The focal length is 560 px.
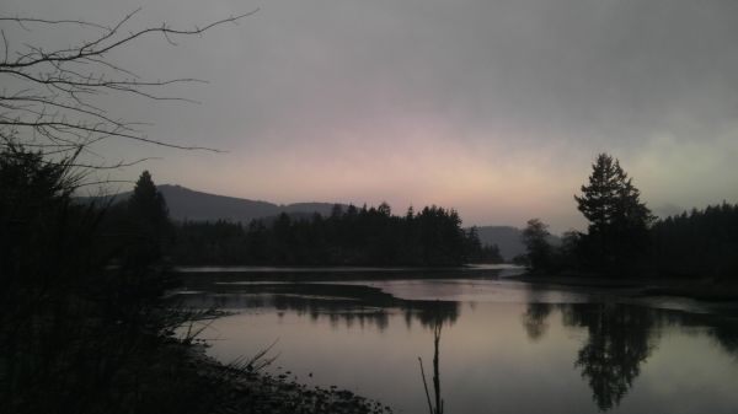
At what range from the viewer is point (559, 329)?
1113 inches

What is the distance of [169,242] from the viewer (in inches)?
163

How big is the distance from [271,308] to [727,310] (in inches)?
1172

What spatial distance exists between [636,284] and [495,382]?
173 ft

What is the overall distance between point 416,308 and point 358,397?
847 inches

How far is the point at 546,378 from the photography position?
17.8 metres

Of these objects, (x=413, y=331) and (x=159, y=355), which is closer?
(x=159, y=355)

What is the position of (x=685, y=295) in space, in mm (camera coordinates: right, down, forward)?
(26787, 7490, 46969)

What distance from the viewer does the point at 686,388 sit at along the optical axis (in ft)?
54.0

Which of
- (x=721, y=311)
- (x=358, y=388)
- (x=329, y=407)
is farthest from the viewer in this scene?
(x=721, y=311)

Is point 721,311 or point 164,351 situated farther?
point 721,311

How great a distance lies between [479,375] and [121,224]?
17184 millimetres

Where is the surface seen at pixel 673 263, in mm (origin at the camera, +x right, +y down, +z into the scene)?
(37584, 6985, 68562)

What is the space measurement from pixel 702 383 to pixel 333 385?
11.3 meters

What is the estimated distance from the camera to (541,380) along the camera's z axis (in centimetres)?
1767

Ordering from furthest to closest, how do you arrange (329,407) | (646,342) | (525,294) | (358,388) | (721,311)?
(525,294), (721,311), (646,342), (358,388), (329,407)

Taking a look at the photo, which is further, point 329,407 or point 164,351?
point 329,407

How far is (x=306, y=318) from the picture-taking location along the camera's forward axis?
31.2 m

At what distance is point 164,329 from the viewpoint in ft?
8.95

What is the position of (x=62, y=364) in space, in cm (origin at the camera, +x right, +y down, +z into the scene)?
(-116, 60, 210)

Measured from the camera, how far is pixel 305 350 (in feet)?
74.0

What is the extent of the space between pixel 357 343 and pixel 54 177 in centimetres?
2208

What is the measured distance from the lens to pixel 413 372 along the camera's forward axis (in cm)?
1866
